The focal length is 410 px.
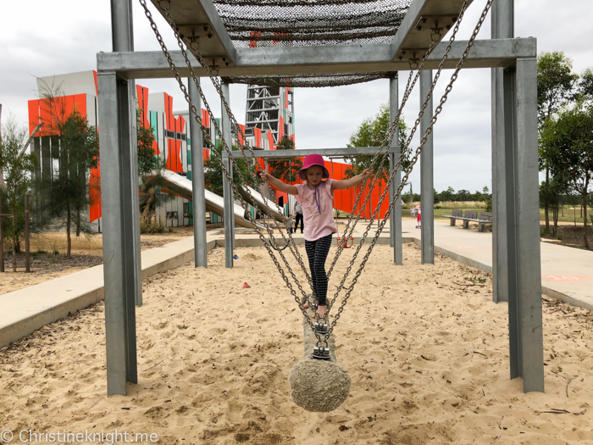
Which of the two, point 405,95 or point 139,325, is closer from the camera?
point 405,95

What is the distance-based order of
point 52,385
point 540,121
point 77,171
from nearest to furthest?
1. point 52,385
2. point 77,171
3. point 540,121

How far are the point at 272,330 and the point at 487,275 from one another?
13.4 ft

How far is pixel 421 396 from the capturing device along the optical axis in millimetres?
2621

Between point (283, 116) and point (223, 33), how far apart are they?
131ft

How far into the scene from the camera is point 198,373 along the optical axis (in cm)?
304

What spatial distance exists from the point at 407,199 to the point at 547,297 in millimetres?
56297

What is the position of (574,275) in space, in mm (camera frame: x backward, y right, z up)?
(-5695, 3820, -733)

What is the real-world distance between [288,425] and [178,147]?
20.3 meters

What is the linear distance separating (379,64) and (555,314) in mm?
3263

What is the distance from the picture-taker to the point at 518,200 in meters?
2.60

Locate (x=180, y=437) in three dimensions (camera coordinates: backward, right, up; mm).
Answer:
(-2209, -620, -1146)

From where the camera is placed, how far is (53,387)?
110 inches

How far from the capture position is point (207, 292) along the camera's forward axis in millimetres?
5727

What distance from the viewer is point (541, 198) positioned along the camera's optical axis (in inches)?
588

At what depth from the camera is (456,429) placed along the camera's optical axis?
2238 mm

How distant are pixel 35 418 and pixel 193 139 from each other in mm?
5748

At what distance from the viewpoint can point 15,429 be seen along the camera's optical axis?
2.27 meters

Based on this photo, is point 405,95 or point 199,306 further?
point 199,306

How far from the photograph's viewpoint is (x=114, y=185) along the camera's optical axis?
2.59m

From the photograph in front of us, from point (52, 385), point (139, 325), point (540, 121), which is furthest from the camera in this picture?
point (540, 121)

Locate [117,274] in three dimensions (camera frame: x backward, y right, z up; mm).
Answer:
(-2623, -1133, -327)
